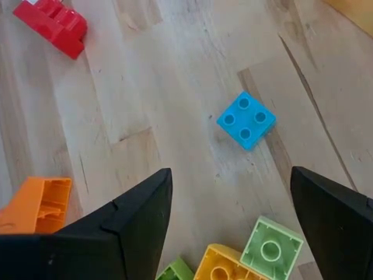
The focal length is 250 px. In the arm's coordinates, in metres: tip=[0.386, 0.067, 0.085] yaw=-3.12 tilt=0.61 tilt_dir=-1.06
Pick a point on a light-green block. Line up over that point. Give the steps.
Light-green block: at (272, 248)
Going straight down, the gripper lands at: (263, 182)
Offset right in the image ≈ 0.007 m
Offset up in the image ≈ -0.044 m
Image right, in the arm's axes = (cos(yaw), sin(yaw)) = (cos(-3.12), sin(-3.12)) = (-1.000, -0.022)
Image up, in the arm's axes = (-sin(yaw), cos(yaw)) = (0.022, -1.000)
Move = offset right × image right + offset up × image up = 0.007 × (-1.000, -0.022) + (-0.044) × (0.022, -1.000) = (-0.008, 0.044) m
New position = tip + move = (0.386, 0.067) + (-0.008, 0.044) = (0.378, 0.111) m
Distance to move = √((-0.008)² + 0.044²) = 0.045 m
Lined up already (within 0.02 m)? 0.045 ≥ 0.02, so no
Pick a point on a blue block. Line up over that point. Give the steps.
Blue block: at (246, 119)
Going straight down, the gripper lands at: (263, 182)
Offset right in the image ≈ -0.008 m
Offset up in the image ≈ 0.044 m
Image right, in the arm's axes = (cos(yaw), sin(yaw)) = (cos(-3.12), sin(-3.12)) = (-1.000, -0.022)
Image up, in the arm's axes = (-sin(yaw), cos(yaw)) = (0.022, -1.000)
Move = offset right × image right + offset up × image up = -0.008 × (-1.000, -0.022) + 0.044 × (0.022, -1.000) = (0.009, -0.044) m
New position = tip + move = (0.386, 0.067) + (0.009, -0.044) = (0.395, 0.023) m
Distance to move = √(0.009² + (-0.044)²) = 0.045 m
Lined up already (within 0.02 m)? 0.045 ≥ 0.02, so no
